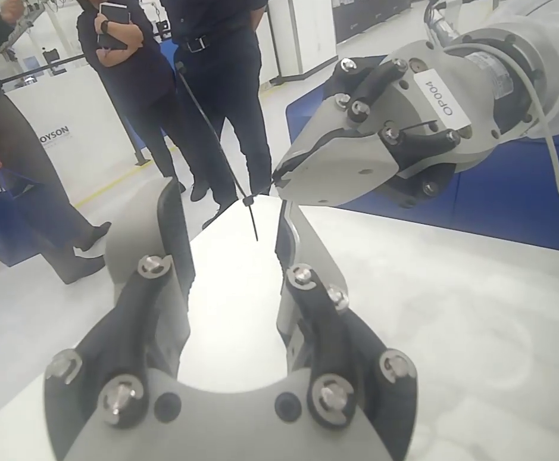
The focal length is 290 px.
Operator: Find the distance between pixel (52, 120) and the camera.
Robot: Pixel (52, 120) sits 89.5 in from the camera.
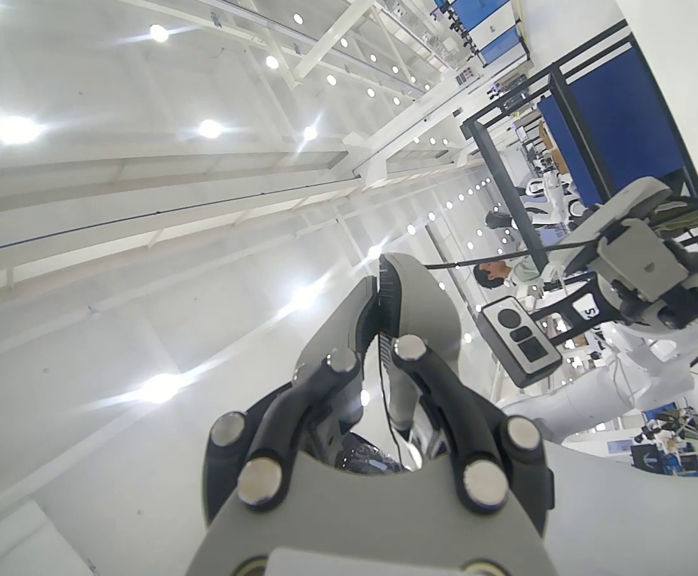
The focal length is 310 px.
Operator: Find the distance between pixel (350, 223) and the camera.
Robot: Pixel (350, 223) sits 209.9 in from the camera.
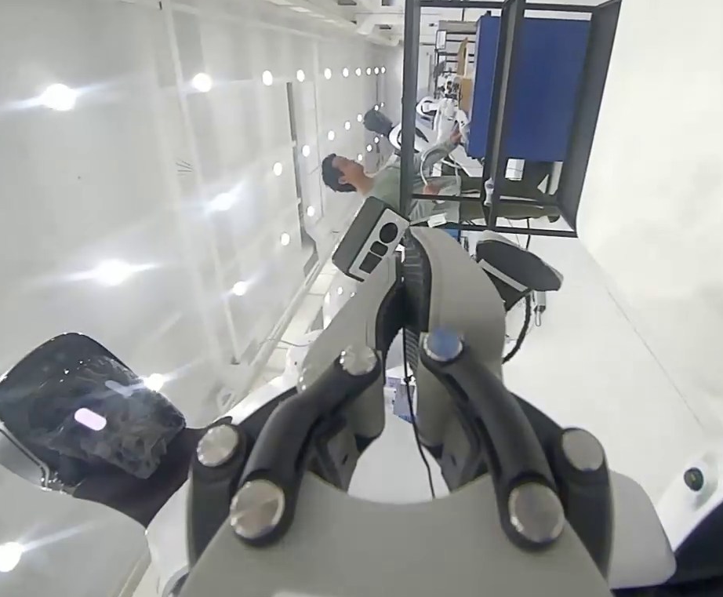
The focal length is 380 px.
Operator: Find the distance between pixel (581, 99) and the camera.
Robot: Pixel (581, 99) sits 54.3 in from the camera.
